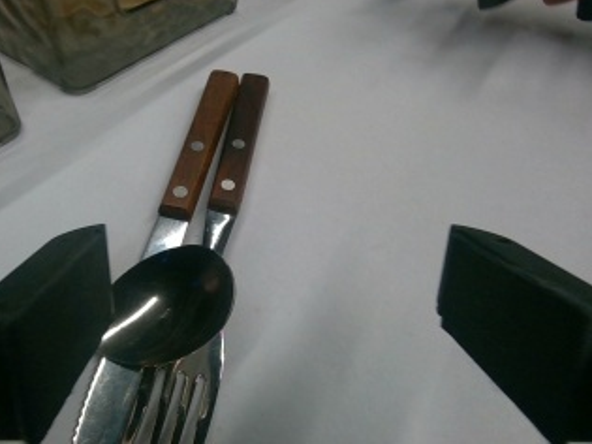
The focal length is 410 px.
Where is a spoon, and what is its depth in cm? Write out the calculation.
Location: (173, 292)
Edge pixels: (158, 364), (183, 246)
Apparent size = sqrt((183 - 158)^2 + (364 - 246)^2) = 121 px
Real size ≈ 3.8 cm
Depth = focal length * real size / apparent size = 410 * 3.8 / 121 = 12.9 cm
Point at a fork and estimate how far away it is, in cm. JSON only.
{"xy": [179, 388], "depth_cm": 12.3}
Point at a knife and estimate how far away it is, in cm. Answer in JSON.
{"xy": [109, 399], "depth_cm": 11.9}
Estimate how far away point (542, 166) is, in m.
0.221
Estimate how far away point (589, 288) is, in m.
0.066
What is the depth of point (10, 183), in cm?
17.3
